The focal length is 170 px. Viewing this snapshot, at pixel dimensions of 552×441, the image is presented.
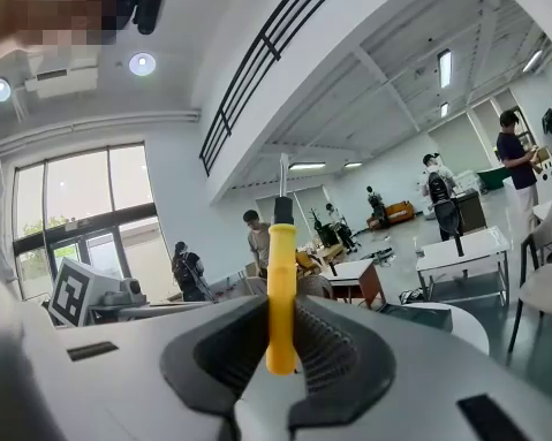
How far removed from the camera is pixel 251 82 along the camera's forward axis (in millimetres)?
2118

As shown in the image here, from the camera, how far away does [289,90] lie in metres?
1.498

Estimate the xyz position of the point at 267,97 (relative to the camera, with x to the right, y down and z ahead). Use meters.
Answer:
(-0.107, -1.426, 1.748)

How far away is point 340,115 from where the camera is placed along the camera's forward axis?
2.565m

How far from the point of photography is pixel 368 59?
4.150ft

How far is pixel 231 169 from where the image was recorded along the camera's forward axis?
2800 mm

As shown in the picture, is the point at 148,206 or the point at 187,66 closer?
the point at 187,66

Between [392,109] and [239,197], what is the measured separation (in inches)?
166.59

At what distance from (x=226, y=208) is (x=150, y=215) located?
179.6cm

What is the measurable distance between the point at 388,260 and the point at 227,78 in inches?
191.38

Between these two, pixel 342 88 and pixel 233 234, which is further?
pixel 233 234

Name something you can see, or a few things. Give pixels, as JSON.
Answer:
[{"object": "slim screwdriver", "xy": [280, 279]}]

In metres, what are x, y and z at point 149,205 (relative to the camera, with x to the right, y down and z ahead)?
(-2.891, -0.314, 3.492)

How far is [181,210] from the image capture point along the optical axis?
145.24 inches

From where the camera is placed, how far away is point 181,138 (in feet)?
13.002

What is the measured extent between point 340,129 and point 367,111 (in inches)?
25.59

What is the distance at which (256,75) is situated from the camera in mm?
2034

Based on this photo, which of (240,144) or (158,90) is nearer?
(240,144)
